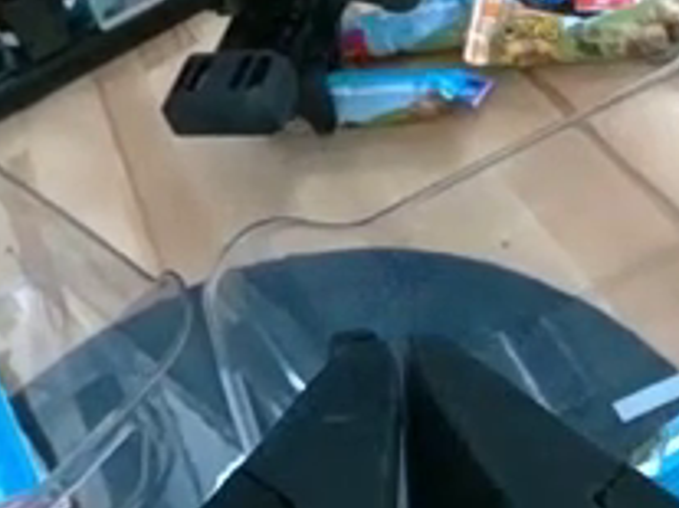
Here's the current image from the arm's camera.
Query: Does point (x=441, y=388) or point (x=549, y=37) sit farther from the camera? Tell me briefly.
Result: Of point (x=441, y=388) and point (x=549, y=37), the one with the larger depth is point (x=549, y=37).
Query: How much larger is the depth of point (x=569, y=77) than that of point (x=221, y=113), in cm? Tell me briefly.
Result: The distance from the camera to point (x=569, y=77) exceeds that to point (x=221, y=113) by 7.5 cm.
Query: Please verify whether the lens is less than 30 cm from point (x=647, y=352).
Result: No
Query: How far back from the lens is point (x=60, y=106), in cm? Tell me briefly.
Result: Point (x=60, y=106) appears at a camera distance of 67.7 cm.
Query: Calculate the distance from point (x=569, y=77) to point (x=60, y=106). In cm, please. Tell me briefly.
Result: Measured point to point, point (x=569, y=77) and point (x=60, y=106) are 32.7 cm apart.
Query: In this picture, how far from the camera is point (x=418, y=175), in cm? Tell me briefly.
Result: Relative to the camera, point (x=418, y=175) sits at a depth of 52.5 cm.
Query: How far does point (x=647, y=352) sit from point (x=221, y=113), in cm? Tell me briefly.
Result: The segment joining point (x=221, y=113) and point (x=647, y=352) has a length of 20.1 cm.
